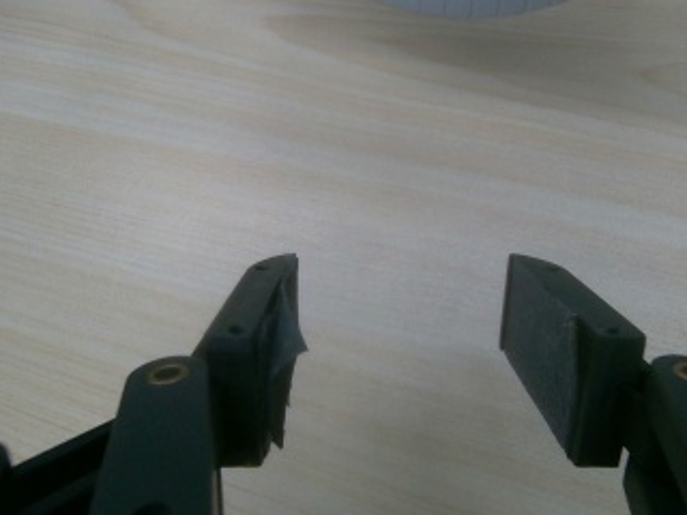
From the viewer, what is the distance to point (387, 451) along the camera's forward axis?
13.5cm

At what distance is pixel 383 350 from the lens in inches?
5.67

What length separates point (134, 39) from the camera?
20.1 centimetres

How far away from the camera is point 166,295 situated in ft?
0.530

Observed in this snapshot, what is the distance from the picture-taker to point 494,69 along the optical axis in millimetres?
169

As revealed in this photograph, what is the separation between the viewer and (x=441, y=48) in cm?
17.6

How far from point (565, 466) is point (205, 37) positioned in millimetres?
203

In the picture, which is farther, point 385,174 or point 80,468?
point 385,174

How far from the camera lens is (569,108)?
0.160 meters

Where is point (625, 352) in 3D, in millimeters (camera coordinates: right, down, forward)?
(42, 14, 68)

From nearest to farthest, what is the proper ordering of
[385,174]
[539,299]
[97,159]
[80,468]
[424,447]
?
[80,468] < [539,299] < [424,447] < [385,174] < [97,159]

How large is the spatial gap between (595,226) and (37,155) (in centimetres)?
21.0

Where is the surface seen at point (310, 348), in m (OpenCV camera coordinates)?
(-0.010, 0.029, 0.148)

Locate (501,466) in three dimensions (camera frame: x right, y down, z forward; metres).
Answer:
(0.044, 0.059, 0.129)

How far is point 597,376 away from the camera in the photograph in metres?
0.070

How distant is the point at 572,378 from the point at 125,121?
0.184 m

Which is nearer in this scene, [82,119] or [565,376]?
[565,376]

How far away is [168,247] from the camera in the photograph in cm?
16.7

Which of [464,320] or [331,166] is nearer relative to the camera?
[464,320]

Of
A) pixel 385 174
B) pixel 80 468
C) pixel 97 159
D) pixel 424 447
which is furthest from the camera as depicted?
pixel 97 159

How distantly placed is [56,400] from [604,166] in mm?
197

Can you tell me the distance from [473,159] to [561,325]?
9.4 cm

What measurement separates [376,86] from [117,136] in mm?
104
